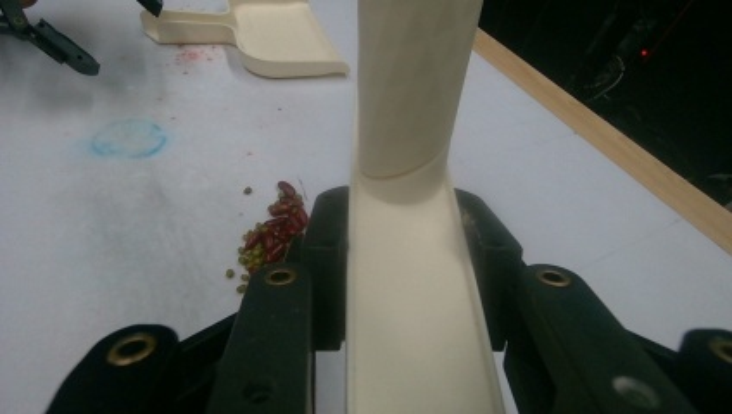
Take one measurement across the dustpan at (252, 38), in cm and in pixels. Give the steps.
True span ≈ 17.6 cm
Endpoints: (152, 38), (327, 38)
Apparent span = 327 - 152 = 175 px
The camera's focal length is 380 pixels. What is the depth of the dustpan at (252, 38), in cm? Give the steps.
Distance from the camera = focal length * true span / apparent span = 380 * 17.6 / 175 = 38.2 cm
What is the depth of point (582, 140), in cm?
37.0
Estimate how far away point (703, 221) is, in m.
0.338
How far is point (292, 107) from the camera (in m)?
0.329
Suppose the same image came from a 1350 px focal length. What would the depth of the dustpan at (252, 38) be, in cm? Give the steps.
Distance from the camera = focal length * true span / apparent span = 1350 * 17.6 / 175 = 135.8 cm
